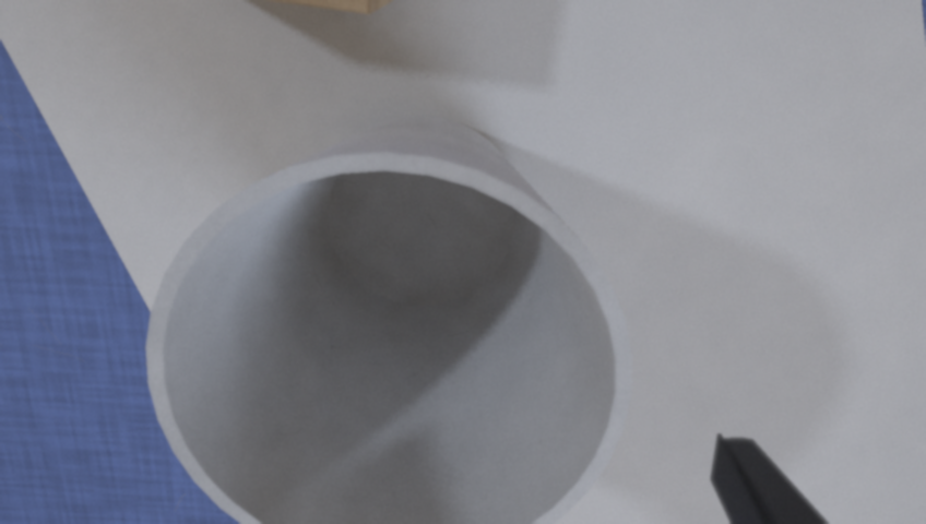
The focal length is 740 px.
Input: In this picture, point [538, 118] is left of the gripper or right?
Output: right
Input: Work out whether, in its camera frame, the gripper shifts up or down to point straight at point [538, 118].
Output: up
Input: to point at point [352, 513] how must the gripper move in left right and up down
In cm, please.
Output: left by 0.7, down by 4.4
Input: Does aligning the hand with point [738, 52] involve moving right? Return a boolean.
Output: True
